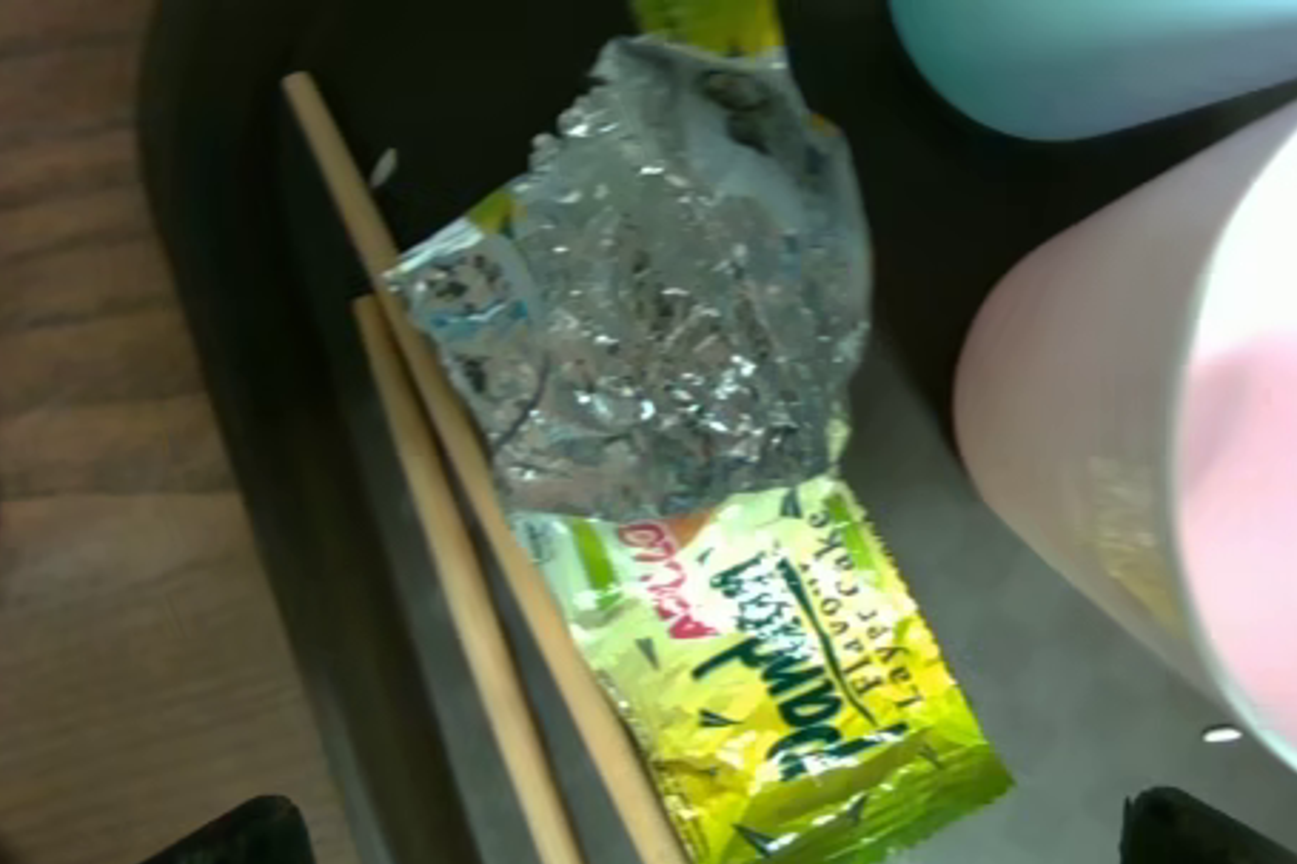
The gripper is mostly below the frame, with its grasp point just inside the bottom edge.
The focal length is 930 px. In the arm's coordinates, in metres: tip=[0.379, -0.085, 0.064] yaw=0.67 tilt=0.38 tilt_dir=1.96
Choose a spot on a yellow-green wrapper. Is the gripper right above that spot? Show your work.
Yellow-green wrapper: at (751, 631)
Going straight down, the gripper lands at: (672, 686)
Offset right in the picture ≈ 0.013 m
Offset up in the picture ≈ 0.008 m
Picture right, in the arm's axes = (cos(yaw), sin(yaw)) = (cos(0.67), sin(0.67)) = (0.784, 0.621)
Picture up, in the arm's axes = (-sin(yaw), cos(yaw)) = (-0.621, 0.784)
Move = offset right · picture right + offset up · picture up = 0.013 · (0.784, 0.621) + 0.008 · (-0.621, 0.784) = (0.005, 0.014) m
Goal = tip + move = (0.379, -0.085) + (0.005, 0.014) = (0.384, -0.071) m
Length of the move = √(0.005² + 0.014²) = 0.015 m
Lined up (within 0.02 m)? 0.015 < 0.02, so yes
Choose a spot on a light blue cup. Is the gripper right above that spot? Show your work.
Light blue cup: at (1061, 69)
Going straight down, the gripper lands at: (672, 686)
Offset right in the picture ≈ 0.048 m
Offset up in the picture ≈ 0.090 m
Picture right, in the arm's axes = (cos(yaw), sin(yaw)) = (cos(0.67), sin(0.67)) = (0.784, 0.621)
Picture up, in the arm's axes = (-sin(yaw), cos(yaw)) = (-0.621, 0.784)
Move = offset right · picture right + offset up · picture up = 0.048 · (0.784, 0.621) + 0.090 · (-0.621, 0.784) = (-0.018, 0.100) m
Goal = tip + move = (0.379, -0.085) + (-0.018, 0.100) = (0.361, 0.015) m
Length of the move = √((-0.018)² + 0.100²) = 0.102 m
Lined up (within 0.02 m)? 0.102 ≥ 0.02, so no
